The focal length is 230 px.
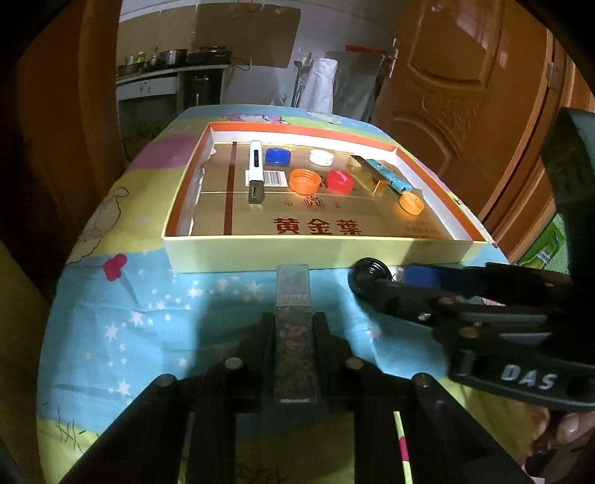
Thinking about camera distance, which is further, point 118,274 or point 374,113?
point 374,113

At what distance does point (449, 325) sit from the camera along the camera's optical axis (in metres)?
0.07

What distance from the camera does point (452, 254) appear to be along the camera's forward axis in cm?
18.4

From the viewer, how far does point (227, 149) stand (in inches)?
10.24

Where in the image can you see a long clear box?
(294,315)

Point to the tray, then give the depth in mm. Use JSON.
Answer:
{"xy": [319, 253], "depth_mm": 145}

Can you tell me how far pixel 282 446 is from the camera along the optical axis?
0.275 ft

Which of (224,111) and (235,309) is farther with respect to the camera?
(224,111)

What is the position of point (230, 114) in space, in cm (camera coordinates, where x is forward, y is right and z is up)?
(40.6, -13.9, 31.6)

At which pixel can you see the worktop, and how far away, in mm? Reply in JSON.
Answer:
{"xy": [149, 297], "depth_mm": 120}

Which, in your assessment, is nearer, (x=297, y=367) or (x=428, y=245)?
(x=297, y=367)

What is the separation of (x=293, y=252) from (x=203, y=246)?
5.4cm

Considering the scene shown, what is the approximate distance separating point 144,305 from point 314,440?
12.3 centimetres

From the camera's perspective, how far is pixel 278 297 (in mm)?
123

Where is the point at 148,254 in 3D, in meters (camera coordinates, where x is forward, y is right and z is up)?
(0.139, -0.105, 0.004)

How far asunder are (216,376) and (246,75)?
7.091 feet

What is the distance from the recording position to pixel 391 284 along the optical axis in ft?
0.37

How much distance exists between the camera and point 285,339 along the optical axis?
106mm

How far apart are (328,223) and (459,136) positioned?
27.59 inches

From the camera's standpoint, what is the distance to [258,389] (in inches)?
2.76
